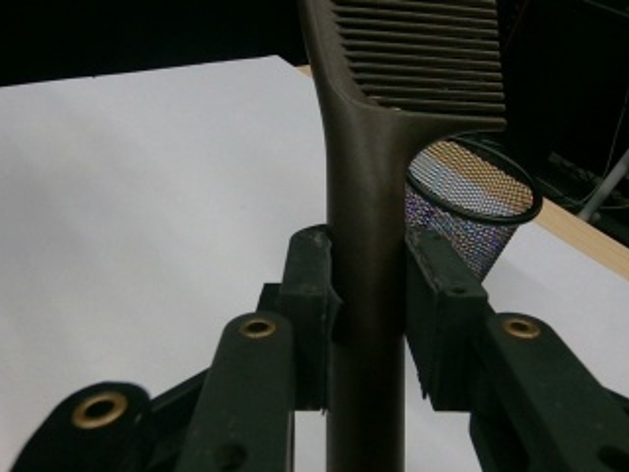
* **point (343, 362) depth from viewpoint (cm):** 8.6
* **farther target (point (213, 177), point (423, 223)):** point (213, 177)
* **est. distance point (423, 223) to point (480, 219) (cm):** 3.2
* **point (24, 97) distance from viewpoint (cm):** 39.8
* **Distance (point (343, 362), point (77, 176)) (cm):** 32.0
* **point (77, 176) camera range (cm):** 33.4
